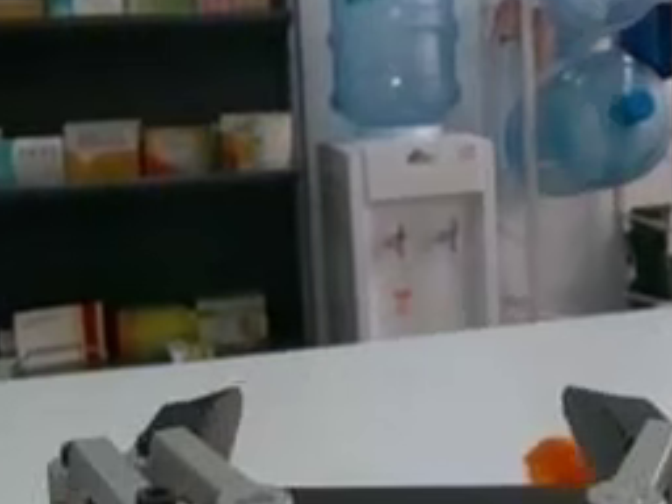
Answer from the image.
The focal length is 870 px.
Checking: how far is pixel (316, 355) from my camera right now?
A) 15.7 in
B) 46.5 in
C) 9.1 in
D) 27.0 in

D

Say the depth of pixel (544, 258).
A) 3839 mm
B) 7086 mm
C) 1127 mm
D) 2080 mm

D

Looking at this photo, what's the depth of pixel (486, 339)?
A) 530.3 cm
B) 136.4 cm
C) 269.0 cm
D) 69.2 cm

D

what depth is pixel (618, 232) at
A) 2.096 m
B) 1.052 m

A

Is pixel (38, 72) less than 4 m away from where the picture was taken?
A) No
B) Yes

B

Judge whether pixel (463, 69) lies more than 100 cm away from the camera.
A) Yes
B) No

A

